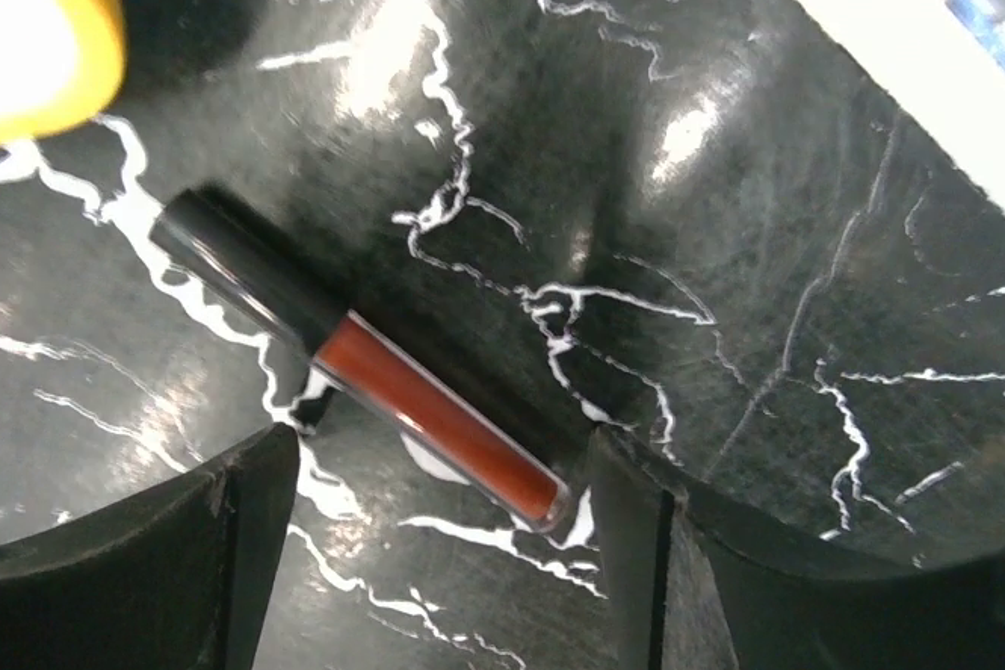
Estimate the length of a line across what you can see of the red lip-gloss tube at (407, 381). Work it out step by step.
Actual size: about 10.8 cm
Edges: (169, 202), (569, 503)
Size in pixels = sqrt((569 - 169)^2 + (503 - 202)^2) = 501 px
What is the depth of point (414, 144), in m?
0.124
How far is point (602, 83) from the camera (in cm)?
11.9
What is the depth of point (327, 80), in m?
0.120
